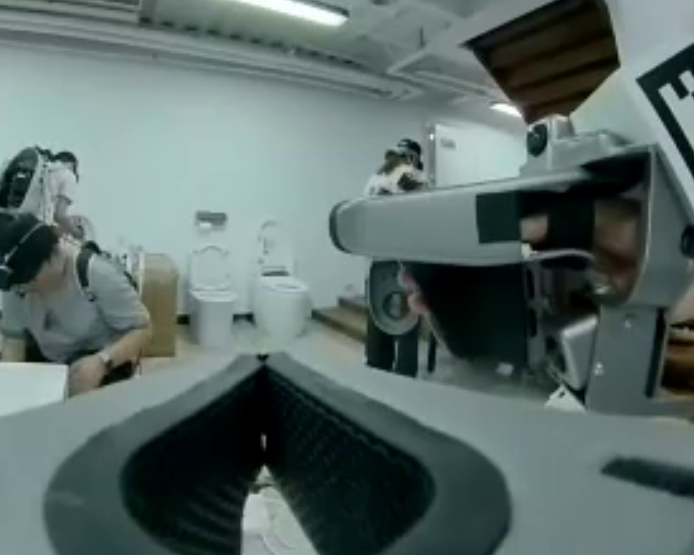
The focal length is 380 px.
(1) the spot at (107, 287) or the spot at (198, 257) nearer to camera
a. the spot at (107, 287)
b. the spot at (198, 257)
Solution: a
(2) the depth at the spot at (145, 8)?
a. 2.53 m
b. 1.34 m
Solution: a
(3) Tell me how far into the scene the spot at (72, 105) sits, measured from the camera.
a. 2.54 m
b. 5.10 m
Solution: a
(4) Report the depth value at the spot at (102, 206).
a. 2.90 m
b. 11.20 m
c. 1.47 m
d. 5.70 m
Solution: a
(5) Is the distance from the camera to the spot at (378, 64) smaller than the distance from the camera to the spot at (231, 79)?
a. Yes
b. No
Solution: b
